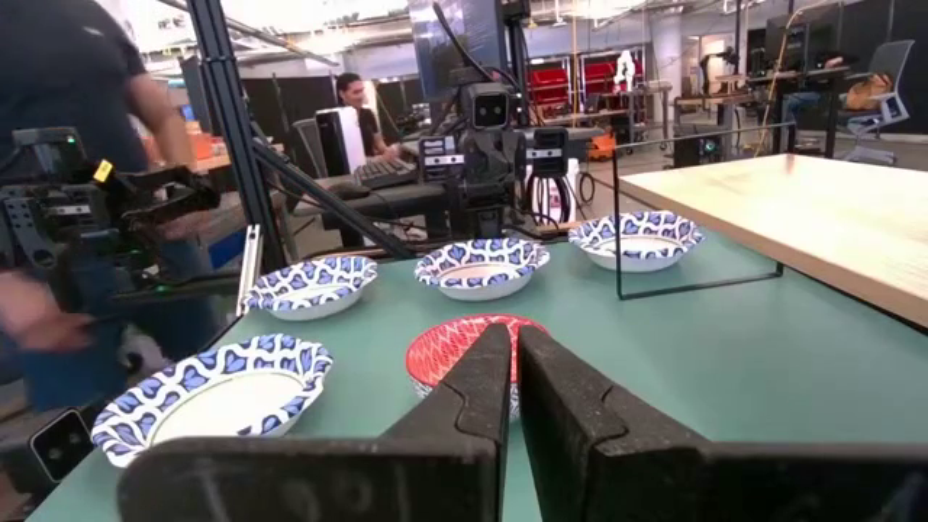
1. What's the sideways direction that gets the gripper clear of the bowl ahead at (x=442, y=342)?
right
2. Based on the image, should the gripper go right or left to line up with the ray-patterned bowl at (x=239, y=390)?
left
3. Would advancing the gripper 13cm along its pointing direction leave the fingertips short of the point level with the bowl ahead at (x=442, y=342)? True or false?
true
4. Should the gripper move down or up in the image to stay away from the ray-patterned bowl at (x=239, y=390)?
up
